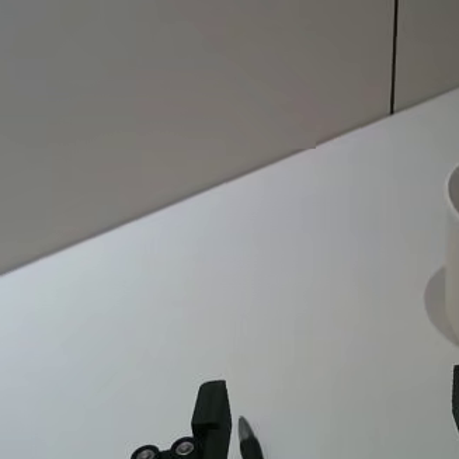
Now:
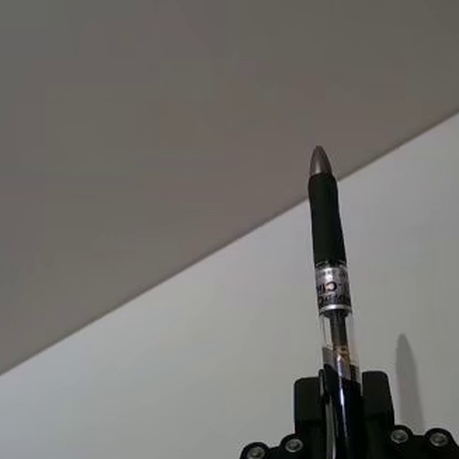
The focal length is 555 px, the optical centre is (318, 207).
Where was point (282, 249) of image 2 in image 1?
[84, 283]
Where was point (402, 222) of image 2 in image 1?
[212, 265]
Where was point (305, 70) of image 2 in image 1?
[131, 104]
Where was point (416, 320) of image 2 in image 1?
[219, 364]
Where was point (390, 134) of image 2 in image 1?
[208, 177]
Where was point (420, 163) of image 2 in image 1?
[234, 209]
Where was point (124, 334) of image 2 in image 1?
out of view
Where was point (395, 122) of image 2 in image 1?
[214, 167]
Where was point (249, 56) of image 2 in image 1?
[73, 81]
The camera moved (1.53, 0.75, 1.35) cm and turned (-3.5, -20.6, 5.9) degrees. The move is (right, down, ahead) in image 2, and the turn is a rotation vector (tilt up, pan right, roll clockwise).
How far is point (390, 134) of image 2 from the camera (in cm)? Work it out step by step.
Same point in image 1: (208, 177)
Lens distortion: small
Without the rotation = (208, 177) rotated by (3.5, 20.6, -5.9) degrees = (405, 144)
Disparity in x = 405 - 390 = 15 px
Pixels from centre = 405 - 318 = 87 px
Depth = (focal length * move right - pixels from centre * move ahead) / disparity = (555 * 1.53 - 87 * 1.35) / 15 = (849.15 - 117.45) / 15 = 731.7 / 15 = 48.8 cm
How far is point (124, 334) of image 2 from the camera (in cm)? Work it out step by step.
Same point in image 1: out of view, so can't triangulate
Depth by eye: about 42.9 cm
